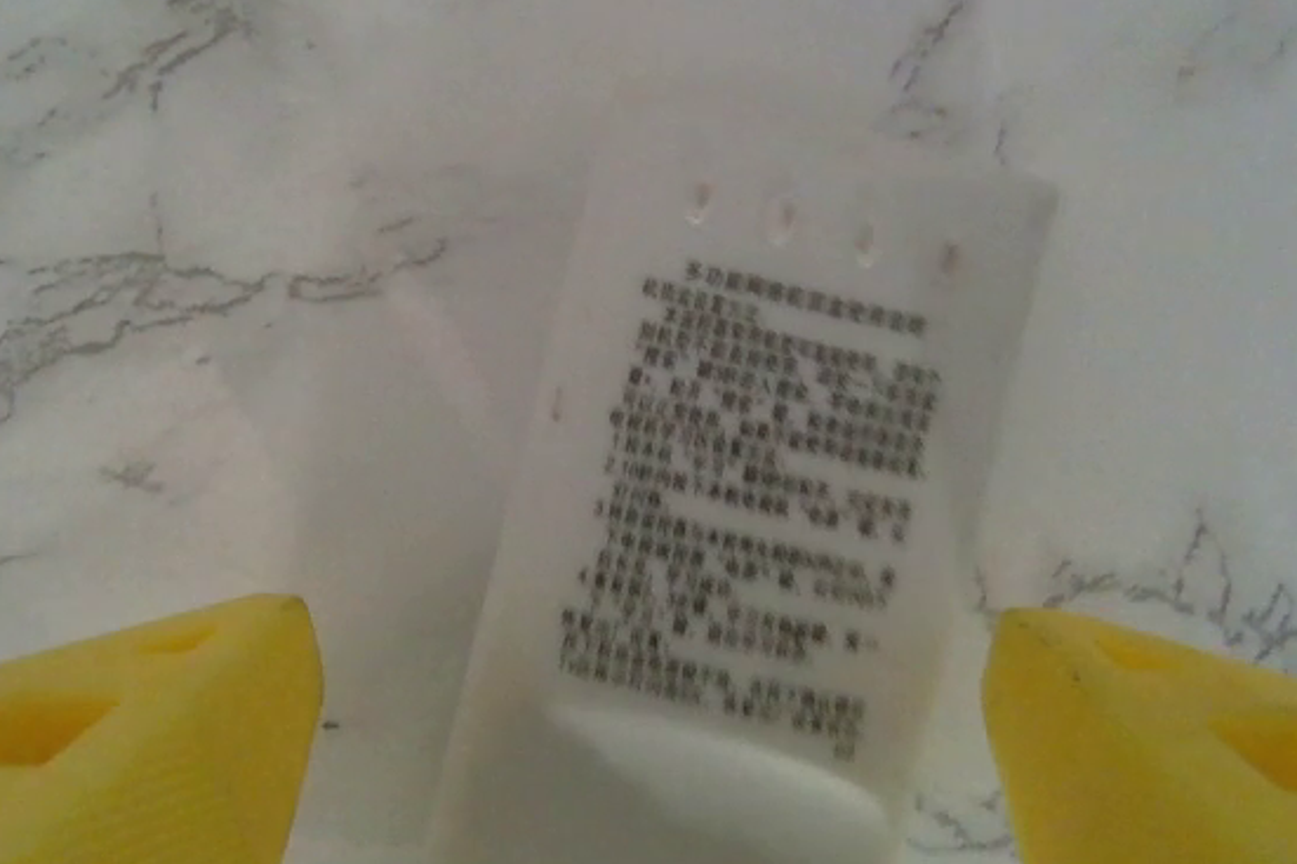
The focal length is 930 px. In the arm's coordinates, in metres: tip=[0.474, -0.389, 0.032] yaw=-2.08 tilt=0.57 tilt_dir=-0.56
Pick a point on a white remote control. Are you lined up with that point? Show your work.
White remote control: pixel (766, 486)
Where the gripper would land: (653, 650)
Gap right in the picture ≈ 0.011 m
Gap up in the picture ≈ 0.018 m
Picture right, in the arm's axes = (cos(yaw), sin(yaw)) = (cos(-2.08), sin(-2.08)) = (-0.487, -0.873)
Picture up, in the arm's axes = (-sin(yaw), cos(yaw)) = (0.873, -0.487)
Move = gap right × picture right + gap up × picture up = 0.011 × (-0.487, -0.873) + 0.018 × (0.873, -0.487) = (0.010, -0.018) m
Target = tip + move = (0.474, -0.389) + (0.010, -0.018) = (0.484, -0.407) m
Distance to move = √(0.010² + (-0.018)²) = 0.021 m
Lined up (within 0.02 m)? 0.021 ≥ 0.02, so no
